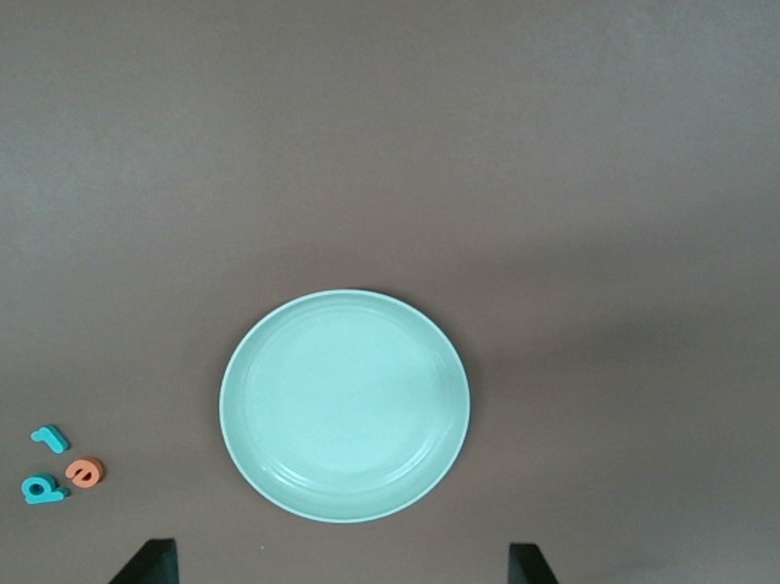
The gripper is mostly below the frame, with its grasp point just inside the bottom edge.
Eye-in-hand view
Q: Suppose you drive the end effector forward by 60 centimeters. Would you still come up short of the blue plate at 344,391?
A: no
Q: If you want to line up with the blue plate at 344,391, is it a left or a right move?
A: left
